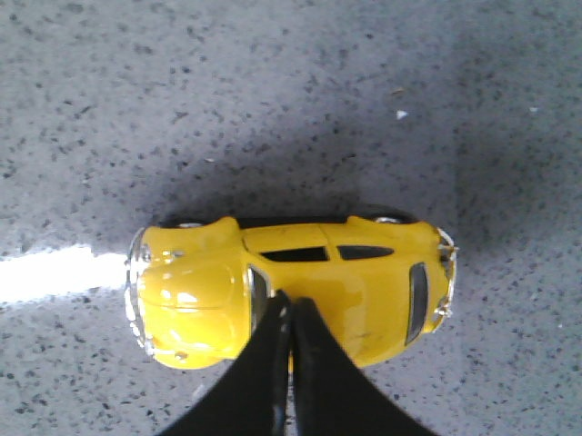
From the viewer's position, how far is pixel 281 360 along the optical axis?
0.08 metres

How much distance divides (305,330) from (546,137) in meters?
0.13

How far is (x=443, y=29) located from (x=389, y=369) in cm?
13.1

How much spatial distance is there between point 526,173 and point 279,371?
13.9 centimetres

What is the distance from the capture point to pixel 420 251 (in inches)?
5.46

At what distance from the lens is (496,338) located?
0.610ft

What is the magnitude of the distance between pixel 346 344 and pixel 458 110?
0.10 metres

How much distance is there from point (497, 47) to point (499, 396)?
142mm

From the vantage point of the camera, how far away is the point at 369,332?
12.7 centimetres

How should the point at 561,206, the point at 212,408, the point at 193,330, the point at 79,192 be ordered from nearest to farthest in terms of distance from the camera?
the point at 212,408
the point at 193,330
the point at 79,192
the point at 561,206

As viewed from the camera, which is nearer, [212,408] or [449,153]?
[212,408]

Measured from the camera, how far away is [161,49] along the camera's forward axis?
0.15 meters

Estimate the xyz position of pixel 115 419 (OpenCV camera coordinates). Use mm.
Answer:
(-66, 78, 166)

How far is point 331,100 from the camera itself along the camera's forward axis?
0.16 m

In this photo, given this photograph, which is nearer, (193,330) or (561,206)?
(193,330)

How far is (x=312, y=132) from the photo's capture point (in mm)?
158

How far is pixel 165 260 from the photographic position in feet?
0.42

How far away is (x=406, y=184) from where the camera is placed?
0.17 m

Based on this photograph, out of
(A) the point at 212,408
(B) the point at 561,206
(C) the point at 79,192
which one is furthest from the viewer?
(B) the point at 561,206

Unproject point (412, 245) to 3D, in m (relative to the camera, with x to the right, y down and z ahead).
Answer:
(0.037, 0.012, 0.139)

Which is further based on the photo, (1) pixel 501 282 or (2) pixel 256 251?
(1) pixel 501 282

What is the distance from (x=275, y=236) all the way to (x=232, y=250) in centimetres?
1.4

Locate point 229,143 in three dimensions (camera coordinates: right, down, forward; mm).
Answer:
(-22, -23, 154)
